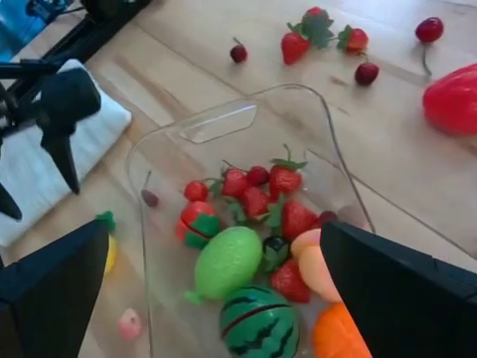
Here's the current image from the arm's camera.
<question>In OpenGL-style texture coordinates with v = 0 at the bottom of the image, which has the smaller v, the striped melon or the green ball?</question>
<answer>the striped melon</answer>
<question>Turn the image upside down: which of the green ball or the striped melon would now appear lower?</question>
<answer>the green ball</answer>
